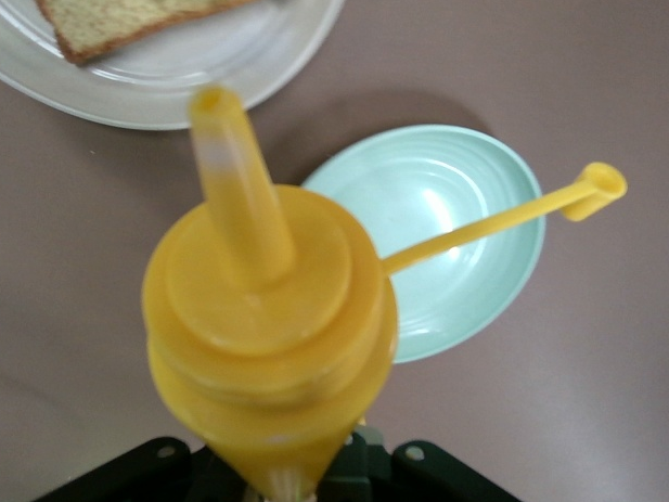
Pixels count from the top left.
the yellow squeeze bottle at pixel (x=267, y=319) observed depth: 11.3 centimeters
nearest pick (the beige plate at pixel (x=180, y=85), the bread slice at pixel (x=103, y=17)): the bread slice
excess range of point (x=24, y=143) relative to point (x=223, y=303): 11.7 centimeters
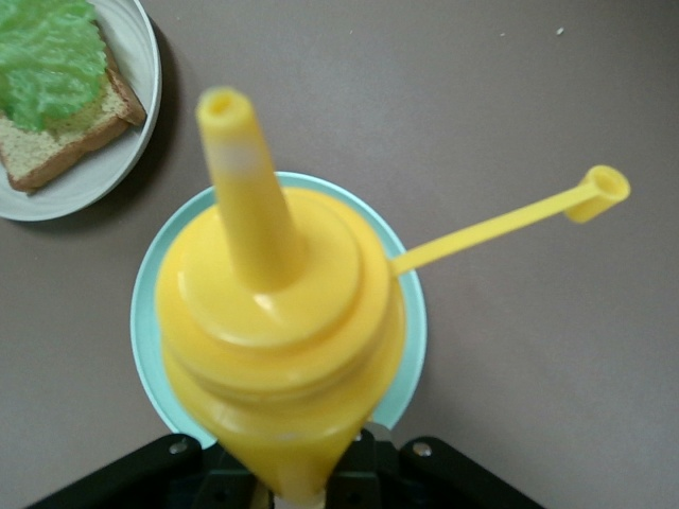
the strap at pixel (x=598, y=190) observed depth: 10.9 centimeters
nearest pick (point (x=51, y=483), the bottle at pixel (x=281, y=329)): the bottle at pixel (x=281, y=329)
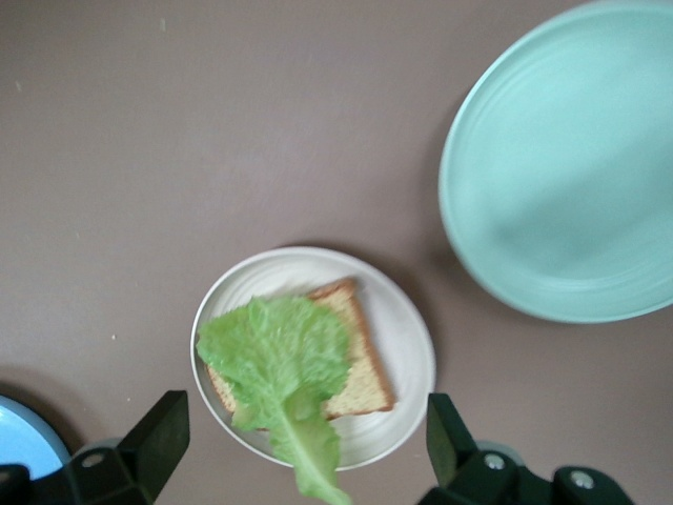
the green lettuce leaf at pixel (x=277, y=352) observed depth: 30.3 centimeters
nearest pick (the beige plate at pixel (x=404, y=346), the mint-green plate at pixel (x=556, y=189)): the mint-green plate
